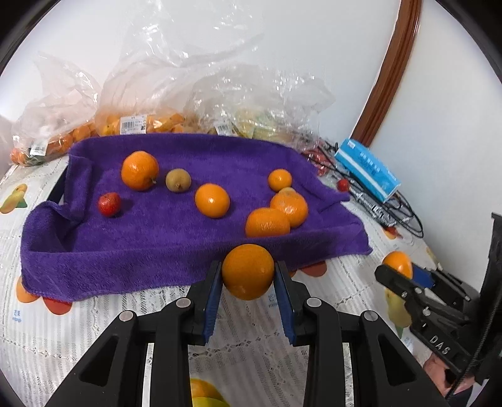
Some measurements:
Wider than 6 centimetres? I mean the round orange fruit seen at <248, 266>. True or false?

false

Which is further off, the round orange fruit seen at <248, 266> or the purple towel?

the purple towel

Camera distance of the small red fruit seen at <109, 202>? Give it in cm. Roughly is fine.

14 centimetres

